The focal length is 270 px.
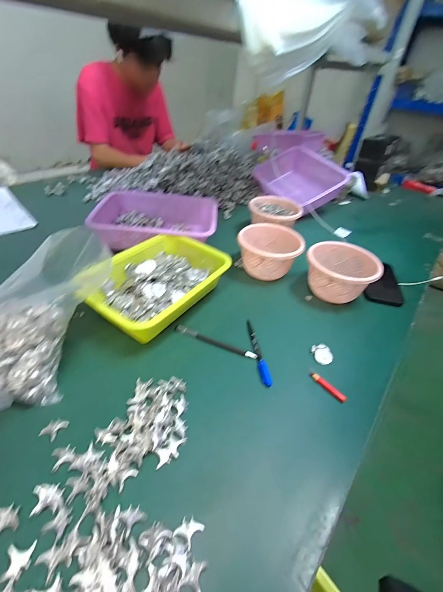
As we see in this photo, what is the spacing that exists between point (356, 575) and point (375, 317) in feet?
2.58

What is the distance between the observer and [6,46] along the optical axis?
4.524 ft

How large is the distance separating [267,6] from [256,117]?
180.1 centimetres

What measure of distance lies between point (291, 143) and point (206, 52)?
1.40 meters

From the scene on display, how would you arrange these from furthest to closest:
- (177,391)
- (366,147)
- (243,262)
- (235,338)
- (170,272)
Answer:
(366,147) > (243,262) > (170,272) > (235,338) > (177,391)

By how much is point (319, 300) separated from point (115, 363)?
428 mm

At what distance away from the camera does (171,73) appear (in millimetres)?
2073

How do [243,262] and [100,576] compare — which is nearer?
[100,576]

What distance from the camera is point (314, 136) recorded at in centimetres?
103.9

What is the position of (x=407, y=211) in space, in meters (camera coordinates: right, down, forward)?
(0.693, -0.313, 1.009)

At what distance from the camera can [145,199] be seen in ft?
2.63

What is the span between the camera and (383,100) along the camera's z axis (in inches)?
41.06

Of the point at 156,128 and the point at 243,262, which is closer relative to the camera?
the point at 243,262

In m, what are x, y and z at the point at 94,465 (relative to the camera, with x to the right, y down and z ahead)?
(-0.151, 0.202, 0.323)

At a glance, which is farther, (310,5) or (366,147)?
(366,147)

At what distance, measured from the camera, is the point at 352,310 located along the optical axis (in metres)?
0.57

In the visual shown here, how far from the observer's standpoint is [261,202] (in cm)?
80.9

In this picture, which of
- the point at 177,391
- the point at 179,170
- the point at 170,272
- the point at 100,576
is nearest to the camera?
the point at 100,576

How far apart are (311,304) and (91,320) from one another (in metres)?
0.44

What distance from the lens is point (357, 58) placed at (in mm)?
759

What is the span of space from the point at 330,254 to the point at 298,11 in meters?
0.54

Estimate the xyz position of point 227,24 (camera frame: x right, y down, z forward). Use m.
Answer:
(0.010, -0.438, 0.437)

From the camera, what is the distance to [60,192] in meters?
0.88
